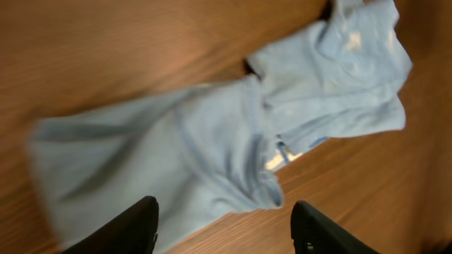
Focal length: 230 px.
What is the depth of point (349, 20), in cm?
27.5
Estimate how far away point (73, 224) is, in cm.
21.9
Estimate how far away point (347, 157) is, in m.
0.334
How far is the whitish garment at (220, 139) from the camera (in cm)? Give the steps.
Actual span ≈ 45.1 cm
Opposite edges: (47, 209), (410, 63)
Span in the image = √((410 - 47)² + (209 - 63)²) = 391 px
Depth = focal length · actual span / span in the image = 230 · 45.1 / 391 = 26.5 cm
